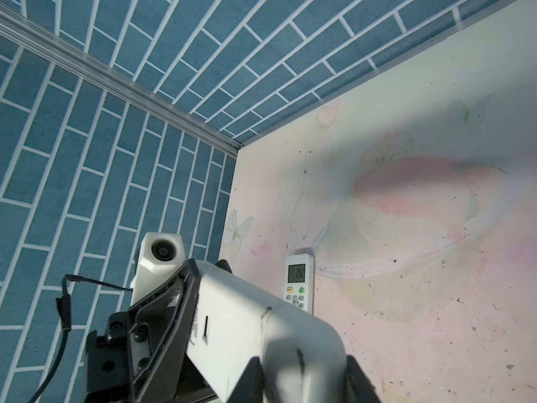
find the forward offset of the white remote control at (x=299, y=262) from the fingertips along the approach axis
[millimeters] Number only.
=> 270
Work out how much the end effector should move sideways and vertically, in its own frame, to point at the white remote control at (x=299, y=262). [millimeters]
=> right by 4 / down by 138
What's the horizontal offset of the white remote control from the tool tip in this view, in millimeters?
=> right by 4
